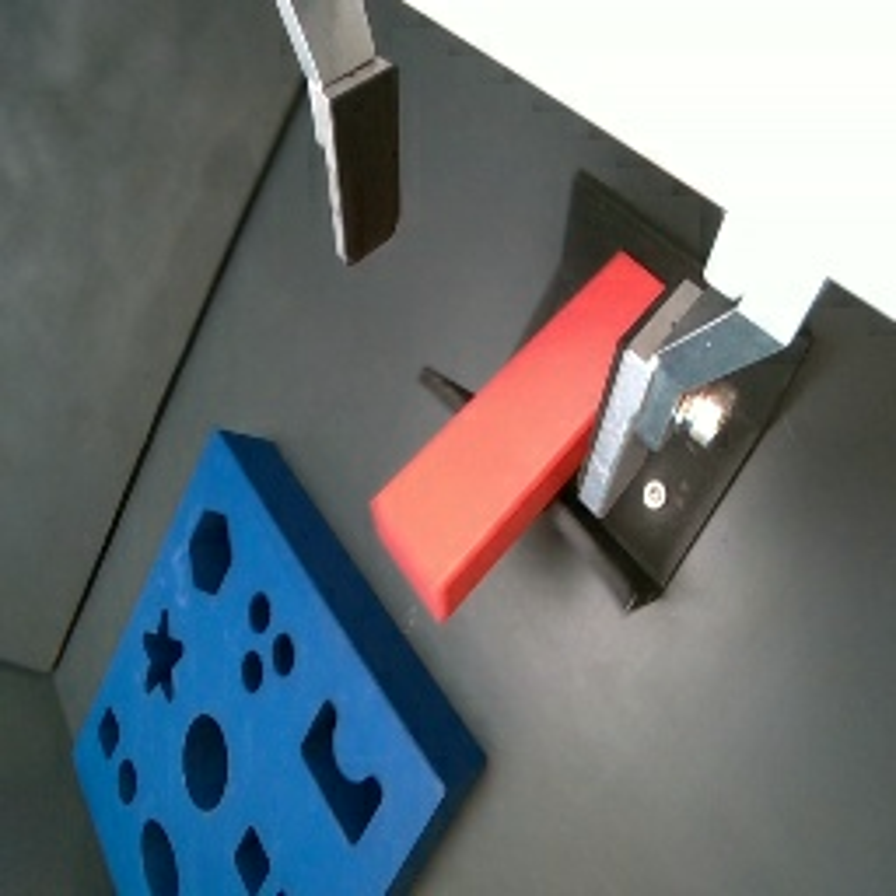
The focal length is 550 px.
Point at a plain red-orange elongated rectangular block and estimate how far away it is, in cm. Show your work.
Pixel: (477, 488)
Edges: (404, 566), (656, 280)
Span in the image = sqrt((656 - 404)^2 + (566 - 280)^2) = 381 px
Actual span: about 15.1 cm
Depth = focal length * actual span / span in the image = 550 * 15.1 / 381 = 21.8 cm
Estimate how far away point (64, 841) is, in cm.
44.1
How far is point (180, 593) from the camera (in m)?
0.364
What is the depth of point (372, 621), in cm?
32.1
